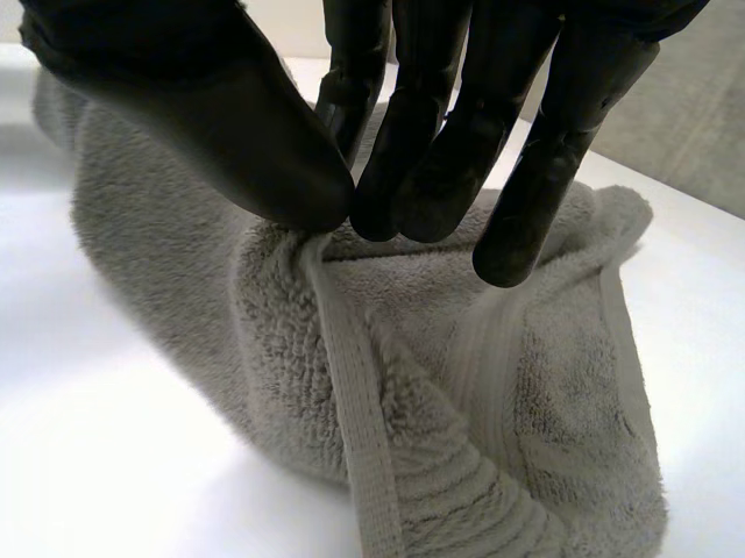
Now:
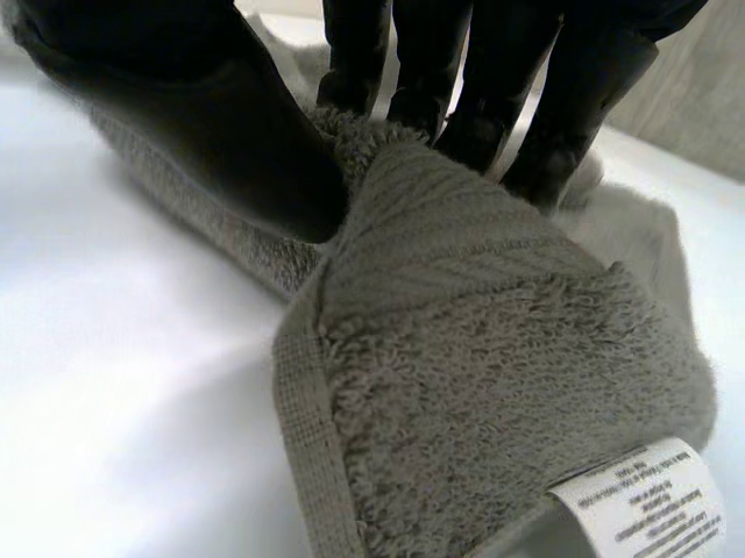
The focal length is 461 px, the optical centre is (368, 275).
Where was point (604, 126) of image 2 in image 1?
[631, 171]
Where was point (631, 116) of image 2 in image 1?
[659, 163]
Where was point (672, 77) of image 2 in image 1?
[702, 123]
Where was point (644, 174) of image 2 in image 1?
[666, 230]
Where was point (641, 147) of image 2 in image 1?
[669, 194]
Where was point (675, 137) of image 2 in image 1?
[706, 185]
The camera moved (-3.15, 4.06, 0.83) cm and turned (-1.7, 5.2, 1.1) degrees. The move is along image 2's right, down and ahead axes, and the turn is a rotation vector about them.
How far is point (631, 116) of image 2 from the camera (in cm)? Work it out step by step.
Match in image 1: (659, 163)
Lens distortion: small
With the camera's turn undone = (659, 163) rotated by (1.7, -5.2, -1.1) degrees = (603, 149)
Parallax in y = 149 - 116 = 33 px
Pixels from centre = 149 - 275 = -126 px
Depth = (focal length * move down - pixels from centre * move ahead) / parallax = (461 * 4.06 - (-126) * 0.83) / 33 = (1871.66 - (-104.58)) / 33 = 1976.24 / 33 = 59.9 cm
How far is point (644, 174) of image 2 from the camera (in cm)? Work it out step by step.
Match in image 1: (666, 230)
Lens distortion: small
With the camera's turn undone = (666, 230) rotated by (1.7, -5.2, -1.1) degrees = (610, 214)
Parallax in y = 214 - 174 = 40 px
Pixels from centre = 214 - 275 = -61 px
Depth = (focal length * move down - pixels from centre * move ahead) / parallax = (461 * 4.06 - (-61) * 0.83) / 40 = (1871.66 - (-50.63)) / 40 = 1922.29 / 40 = 48.1 cm
